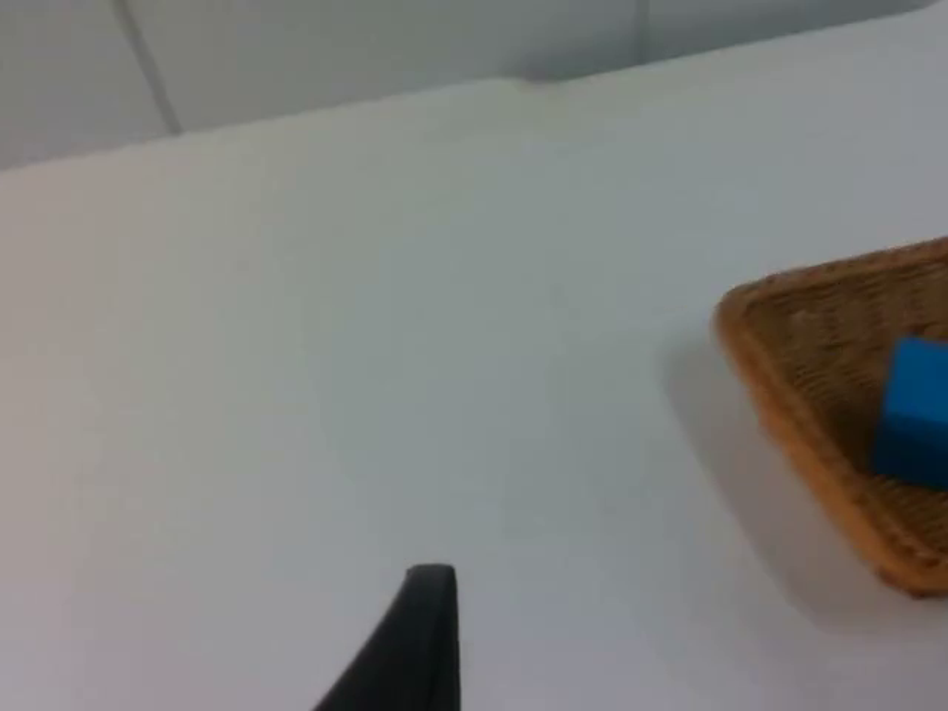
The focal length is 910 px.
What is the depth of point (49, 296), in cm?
60.8
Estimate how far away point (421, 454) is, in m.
0.50
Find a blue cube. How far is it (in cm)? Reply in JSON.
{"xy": [910, 455], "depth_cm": 43.1}
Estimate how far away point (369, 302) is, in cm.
58.3
